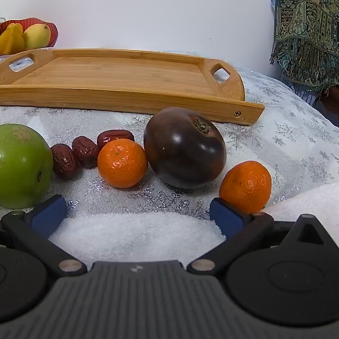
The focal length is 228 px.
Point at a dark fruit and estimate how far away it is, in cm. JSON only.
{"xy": [185, 147], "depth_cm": 14.5}
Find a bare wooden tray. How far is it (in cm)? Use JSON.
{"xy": [109, 72], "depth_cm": 35.2}
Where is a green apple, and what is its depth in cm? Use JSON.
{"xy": [12, 166], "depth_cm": 12.0}
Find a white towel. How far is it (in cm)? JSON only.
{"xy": [134, 233], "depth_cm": 11.9}
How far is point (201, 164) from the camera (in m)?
0.14
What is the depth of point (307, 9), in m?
0.45
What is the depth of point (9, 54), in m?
0.46
